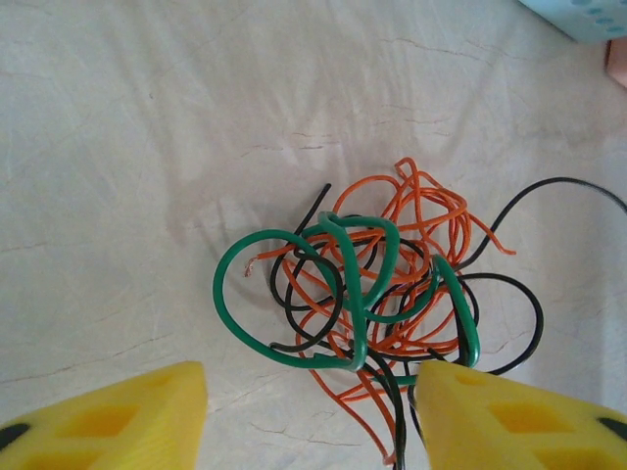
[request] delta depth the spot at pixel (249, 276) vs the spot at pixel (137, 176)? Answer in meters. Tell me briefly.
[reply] Approximately 0.02 m.
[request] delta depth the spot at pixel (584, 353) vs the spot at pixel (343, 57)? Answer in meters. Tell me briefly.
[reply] Approximately 0.16 m.
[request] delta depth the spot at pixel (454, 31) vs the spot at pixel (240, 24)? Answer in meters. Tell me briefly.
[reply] Approximately 0.05 m.
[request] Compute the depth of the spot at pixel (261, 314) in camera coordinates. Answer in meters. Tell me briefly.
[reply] Maybe 0.13 m.
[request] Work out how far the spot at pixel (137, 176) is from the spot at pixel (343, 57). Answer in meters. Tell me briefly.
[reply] Close to 0.08 m.
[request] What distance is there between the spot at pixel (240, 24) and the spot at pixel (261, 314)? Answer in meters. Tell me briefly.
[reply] I get 0.09 m.
